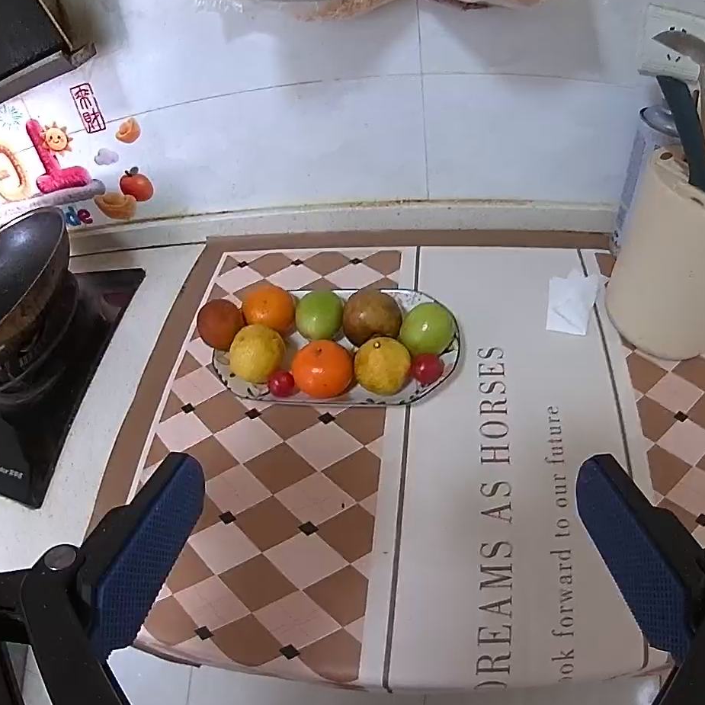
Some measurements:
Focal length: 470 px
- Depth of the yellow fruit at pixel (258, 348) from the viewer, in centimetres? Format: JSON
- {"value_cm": 47}
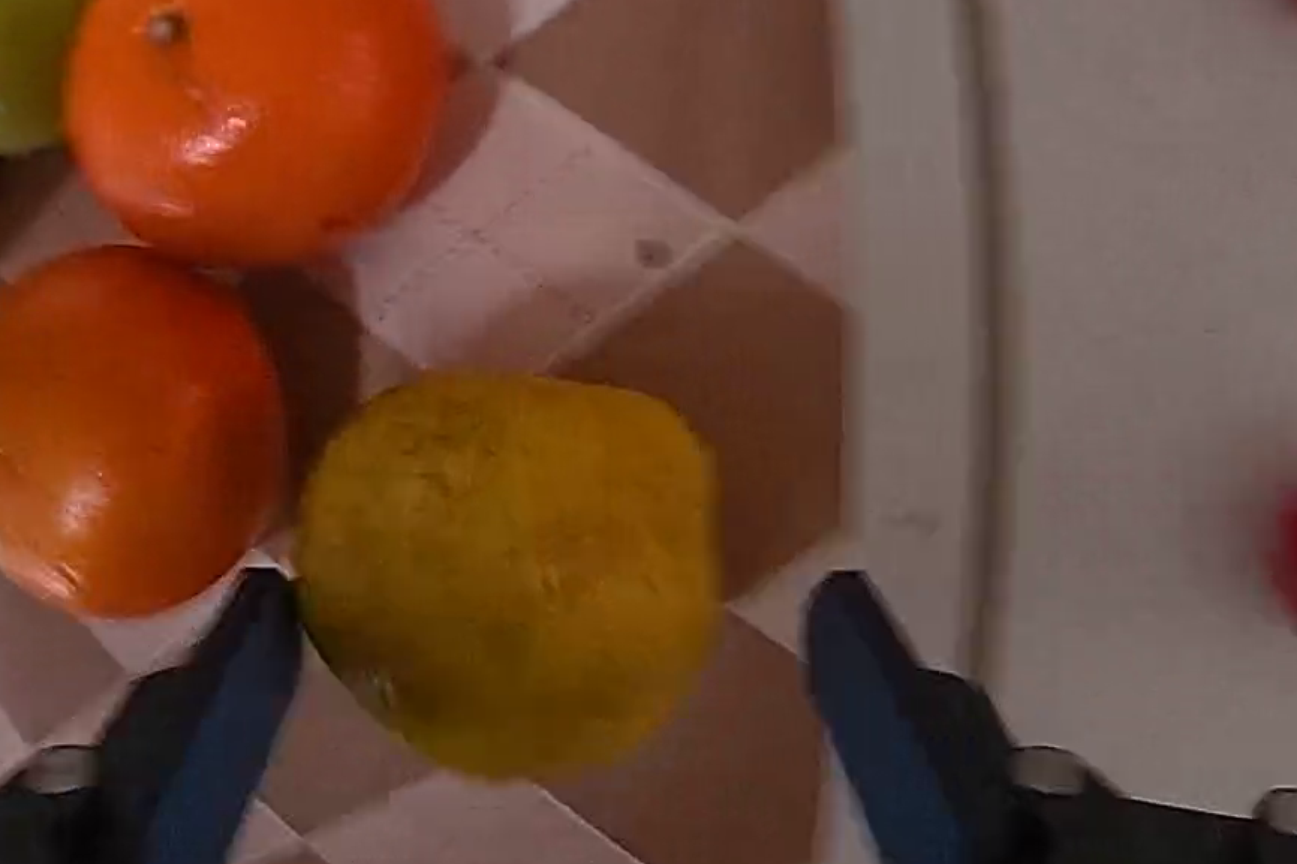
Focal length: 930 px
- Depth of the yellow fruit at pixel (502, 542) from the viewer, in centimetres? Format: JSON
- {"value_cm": 10}
